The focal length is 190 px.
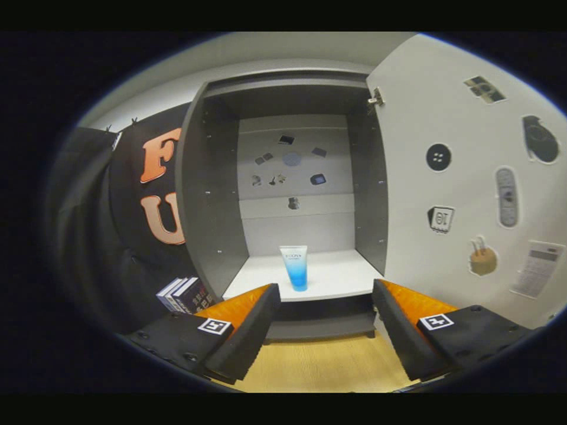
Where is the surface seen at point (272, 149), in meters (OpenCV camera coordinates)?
(-0.042, -0.230, 0.589)

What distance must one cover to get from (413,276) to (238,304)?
251 mm

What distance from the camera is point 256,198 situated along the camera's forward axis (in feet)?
2.00

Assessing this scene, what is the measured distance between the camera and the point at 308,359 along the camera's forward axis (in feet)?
1.18

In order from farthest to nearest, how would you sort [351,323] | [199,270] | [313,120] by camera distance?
1. [313,120]
2. [351,323]
3. [199,270]

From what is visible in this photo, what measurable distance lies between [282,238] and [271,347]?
1.307 ft

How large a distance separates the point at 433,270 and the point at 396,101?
0.29 meters

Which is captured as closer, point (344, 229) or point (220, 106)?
point (220, 106)

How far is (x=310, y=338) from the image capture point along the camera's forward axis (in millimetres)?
419

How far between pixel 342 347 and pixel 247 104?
0.79 meters

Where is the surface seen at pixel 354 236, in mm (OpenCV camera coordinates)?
(228, 90, 596)

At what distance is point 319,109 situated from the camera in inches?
20.06

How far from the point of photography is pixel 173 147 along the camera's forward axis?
776mm

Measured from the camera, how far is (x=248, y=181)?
1.984ft

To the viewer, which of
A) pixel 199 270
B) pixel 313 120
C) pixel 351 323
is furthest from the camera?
pixel 313 120

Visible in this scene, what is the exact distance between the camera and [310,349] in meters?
0.40

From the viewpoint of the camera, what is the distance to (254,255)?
2.073ft

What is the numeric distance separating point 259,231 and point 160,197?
55.6 cm

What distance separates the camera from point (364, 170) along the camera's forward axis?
1.410ft

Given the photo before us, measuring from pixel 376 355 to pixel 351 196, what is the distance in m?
0.55

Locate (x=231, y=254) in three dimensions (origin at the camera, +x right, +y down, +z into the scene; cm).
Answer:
(-14.1, 12.5, 49.4)

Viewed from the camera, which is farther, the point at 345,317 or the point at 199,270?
the point at 345,317

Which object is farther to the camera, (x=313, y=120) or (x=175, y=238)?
(x=175, y=238)
